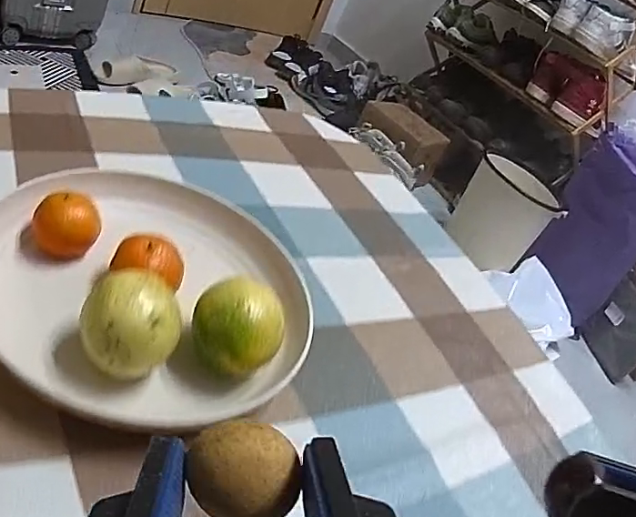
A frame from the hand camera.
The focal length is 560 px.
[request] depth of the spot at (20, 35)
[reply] about 1.70 m
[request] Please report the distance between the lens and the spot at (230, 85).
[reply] about 1.66 m
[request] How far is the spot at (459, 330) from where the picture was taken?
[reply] about 0.49 m
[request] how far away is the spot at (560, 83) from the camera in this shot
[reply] about 1.64 m
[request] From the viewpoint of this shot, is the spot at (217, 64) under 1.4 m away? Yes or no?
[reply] no
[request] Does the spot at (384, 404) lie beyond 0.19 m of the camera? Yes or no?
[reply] yes
